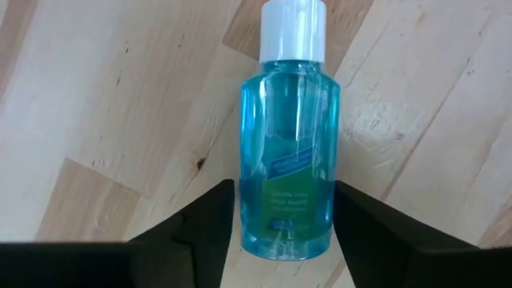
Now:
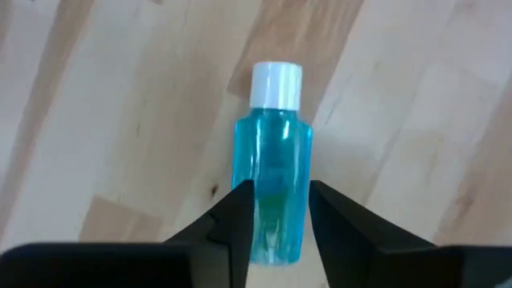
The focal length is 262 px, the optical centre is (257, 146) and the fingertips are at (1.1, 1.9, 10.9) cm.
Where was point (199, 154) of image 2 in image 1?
[184, 120]
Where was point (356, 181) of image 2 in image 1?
[378, 167]
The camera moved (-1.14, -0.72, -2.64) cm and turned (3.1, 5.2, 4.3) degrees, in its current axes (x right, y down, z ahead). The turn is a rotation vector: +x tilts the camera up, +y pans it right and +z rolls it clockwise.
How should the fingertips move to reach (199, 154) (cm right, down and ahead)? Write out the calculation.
Same point in image 1: (184, 120)
Lens distortion: small
Without the rotation = (184, 120) rotated by (-3.1, -5.2, -4.3) degrees = (157, 140)
Parallax in x = 157 - 199 = -42 px
Pixels from centre = 157 - 257 = -100 px
Depth = (focal length * move right - pixels from centre * move ahead) / parallax = (262 * (-1.14) - (-100) * (-2.64)) / (-42) = (-298.68 - 264) / (-42) = -562.68 / (-42) = 13.4 cm
Right of the camera = (x - centre x) * depth / focal length = (199 - 257) * 13.4 / 262 = -3.0 cm
Down from the camera = (y - centre y) * depth / focal length = (154 - 146) * 13.4 / 262 = 0.4 cm
From the fingertips = (right, down, depth) - fingertips = (-3.0, 0.4, 13.4) - (1.1, 1.9, 10.9) = (-4.1, -1.5, 2.5) cm
Between the fingers? no
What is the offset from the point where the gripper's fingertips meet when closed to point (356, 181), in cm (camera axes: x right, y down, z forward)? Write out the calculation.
Same point in image 1: (378, 167)
Lens distortion: small
Without the rotation = (378, 167) rotated by (-3.1, -5.2, -4.3) degrees = (352, 172)
Parallax in y = 172 - 181 = -9 px, too small to triangulate
Depth ≈ 13.7 cm
Right of the camera = (x - centre x) * depth / focal length = (356 - 257) * 13.7 / 262 = 5.2 cm
Down from the camera = (y - centre y) * depth / focal length = (181 - 146) * 13.7 / 262 = 1.8 cm
From the fingertips = (right, down, depth) - fingertips = (5.2, 1.8, 13.7) - (1.1, 1.9, 10.9) = (4.1, -0.1, 2.8) cm
Between the fingers? no
